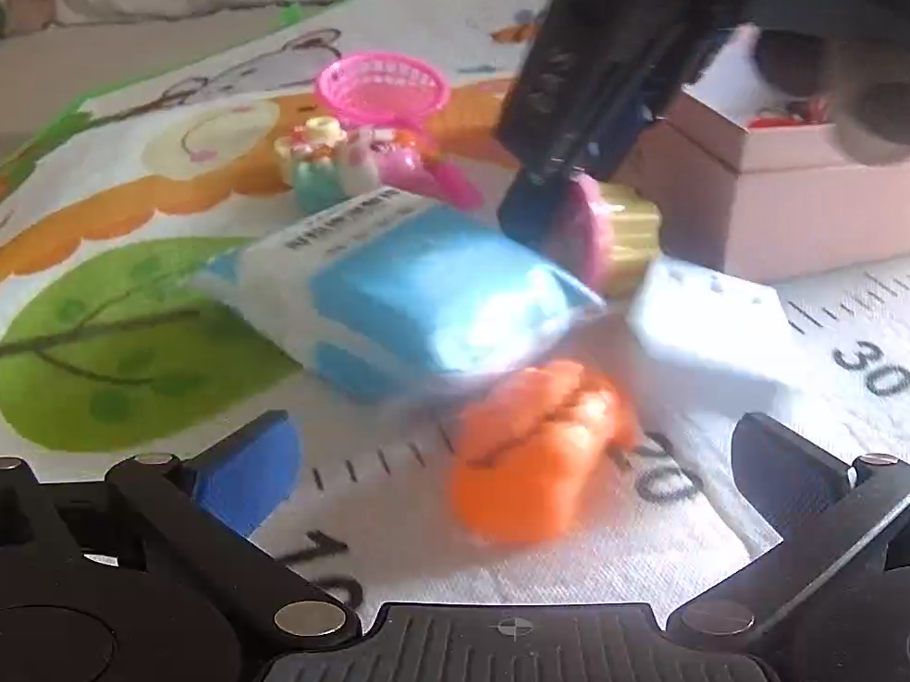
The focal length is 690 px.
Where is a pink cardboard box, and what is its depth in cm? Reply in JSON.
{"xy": [769, 204], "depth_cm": 25.7}
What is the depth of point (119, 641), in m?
0.05
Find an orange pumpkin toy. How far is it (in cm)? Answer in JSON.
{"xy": [534, 442], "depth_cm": 16.0}
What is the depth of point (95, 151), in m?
0.43
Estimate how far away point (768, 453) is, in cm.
11.5
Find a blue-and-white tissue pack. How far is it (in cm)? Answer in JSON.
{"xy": [389, 292], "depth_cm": 19.1}
